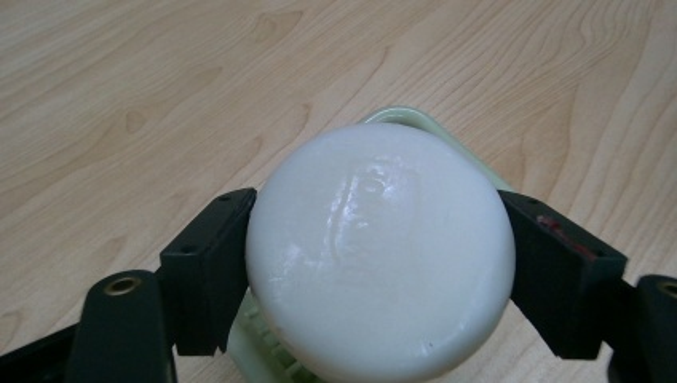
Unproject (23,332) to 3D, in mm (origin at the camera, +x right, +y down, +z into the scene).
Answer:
(-136, 61, 149)

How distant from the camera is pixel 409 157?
81 mm

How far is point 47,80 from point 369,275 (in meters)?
0.240

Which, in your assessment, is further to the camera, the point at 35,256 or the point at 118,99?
the point at 118,99

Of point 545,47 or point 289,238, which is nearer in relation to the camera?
point 289,238

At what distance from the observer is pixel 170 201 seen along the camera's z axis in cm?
17.3

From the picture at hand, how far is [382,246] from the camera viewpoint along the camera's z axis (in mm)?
73

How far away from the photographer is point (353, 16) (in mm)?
225

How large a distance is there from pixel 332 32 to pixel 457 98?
0.291 feet

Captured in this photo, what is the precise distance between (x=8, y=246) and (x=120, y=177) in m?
0.057

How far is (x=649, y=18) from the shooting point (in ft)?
0.731

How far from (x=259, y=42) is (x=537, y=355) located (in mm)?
222

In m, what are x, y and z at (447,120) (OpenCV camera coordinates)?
(0.060, -0.039, 0.191)

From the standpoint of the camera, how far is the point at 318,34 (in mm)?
219

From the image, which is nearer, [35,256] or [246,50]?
[35,256]

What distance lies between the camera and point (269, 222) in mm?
78

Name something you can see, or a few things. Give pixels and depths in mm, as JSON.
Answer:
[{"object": "white soap bar", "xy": [380, 252], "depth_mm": 73}]

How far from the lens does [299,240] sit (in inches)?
2.96
